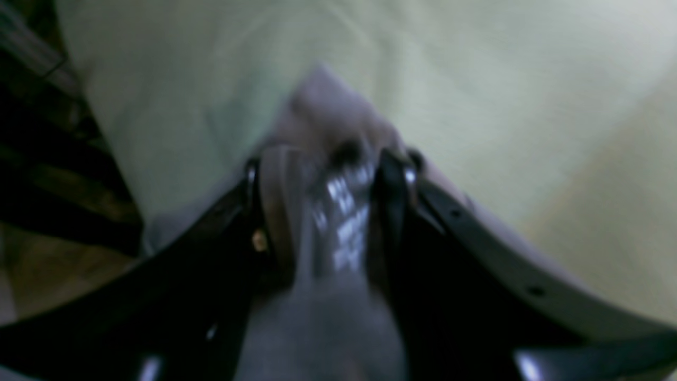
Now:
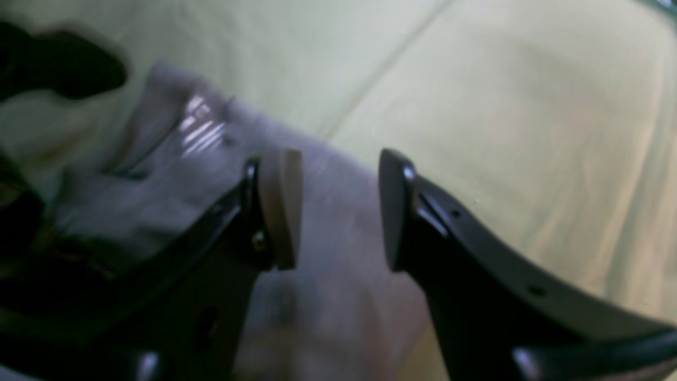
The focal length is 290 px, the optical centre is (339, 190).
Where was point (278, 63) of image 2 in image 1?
[450, 82]
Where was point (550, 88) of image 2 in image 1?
out of view
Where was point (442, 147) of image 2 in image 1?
out of view
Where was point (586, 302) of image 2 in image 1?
on the gripper
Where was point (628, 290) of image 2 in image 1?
out of view
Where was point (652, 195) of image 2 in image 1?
out of view
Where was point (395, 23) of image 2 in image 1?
[656, 34]
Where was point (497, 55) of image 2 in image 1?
out of view
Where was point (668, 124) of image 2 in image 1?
out of view
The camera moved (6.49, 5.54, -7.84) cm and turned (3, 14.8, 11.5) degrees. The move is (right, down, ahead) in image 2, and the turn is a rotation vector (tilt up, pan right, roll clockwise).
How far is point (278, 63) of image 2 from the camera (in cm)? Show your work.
Same point in image 1: (450, 82)
Lens distortion: small
Without the rotation = (450, 82) rotated by (-3, -14.8, -11.5) degrees = (349, 93)
Shift in x = 349 − 278 = 71 px
Pixels from centre = 349 − 339 = 10 px
Depth = (focal length × move right − pixels from centre × move ahead) ÷ shift = (290 × 6.49 − 10 × (-7.84)) ÷ 71 = (1882.1 − (-78.4)) ÷ 71 = 1960.5 ÷ 71 = 27.6 cm
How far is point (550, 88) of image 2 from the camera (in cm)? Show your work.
Same point in image 1: out of view, so can't triangulate
Depth by eye ≈ 27.9 cm
